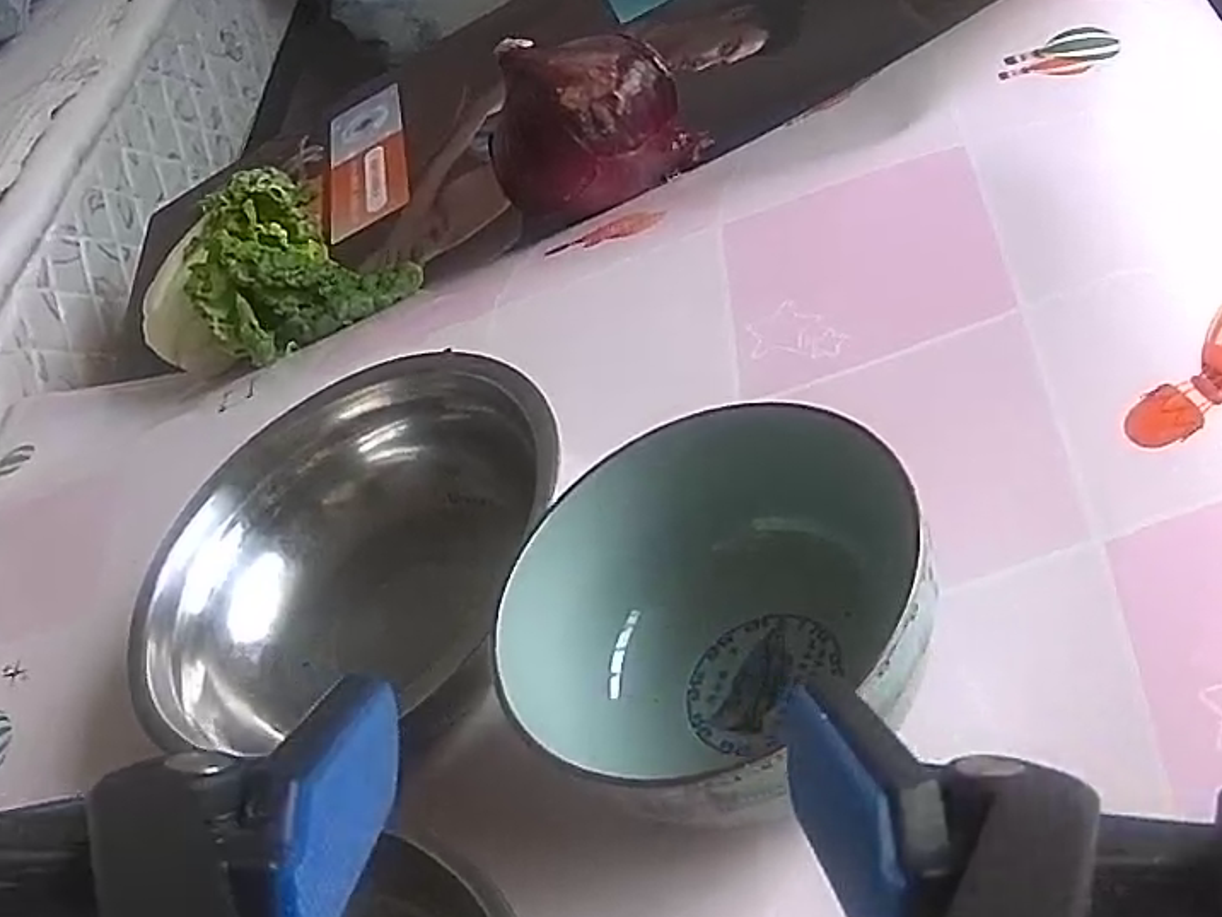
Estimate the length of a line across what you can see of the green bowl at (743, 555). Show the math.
Physical size ≈ 11.3 cm
Edge pixels: (538, 749), (901, 468)
Size in pixels = √((901 - 538)² + (749 - 468)²) = 459 px
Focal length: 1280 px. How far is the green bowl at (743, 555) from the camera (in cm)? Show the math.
Depth = focal length × physical size / size in pixels = 1280 × 11.3 / 459 = 31.5 cm
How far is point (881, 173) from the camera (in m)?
0.483
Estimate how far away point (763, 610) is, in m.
0.344
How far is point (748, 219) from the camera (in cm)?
50.1
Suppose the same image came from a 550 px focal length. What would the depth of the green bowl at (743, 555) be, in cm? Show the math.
Depth = focal length × physical size / size in pixels = 550 × 11.3 / 459 = 13.5 cm
